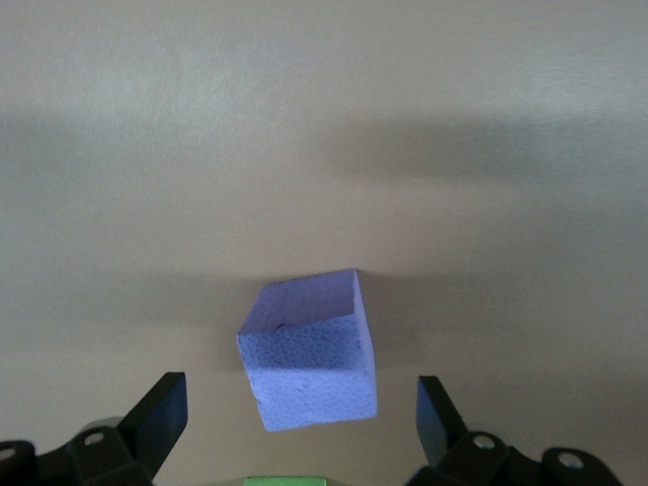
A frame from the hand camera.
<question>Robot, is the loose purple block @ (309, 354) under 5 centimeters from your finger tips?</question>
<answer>yes</answer>
